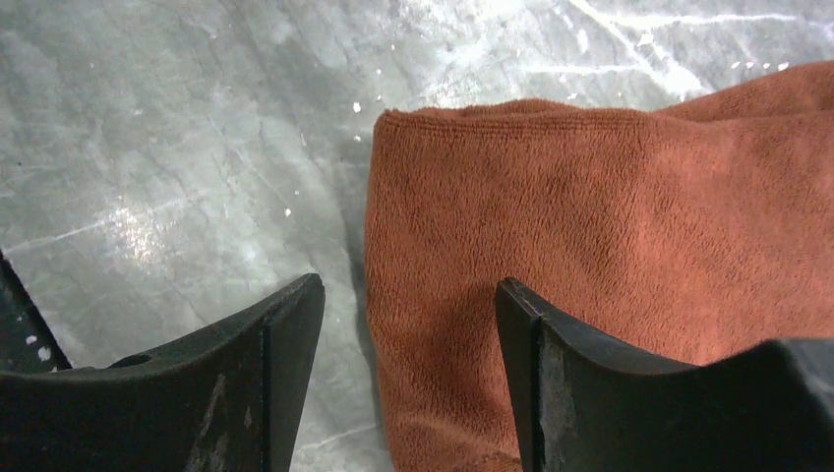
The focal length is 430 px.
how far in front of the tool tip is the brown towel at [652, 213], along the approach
Roughly 0.9in.
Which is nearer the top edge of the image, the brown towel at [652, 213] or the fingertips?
The brown towel at [652, 213].
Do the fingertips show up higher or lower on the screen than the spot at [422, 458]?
Higher.
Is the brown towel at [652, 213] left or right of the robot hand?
Right.
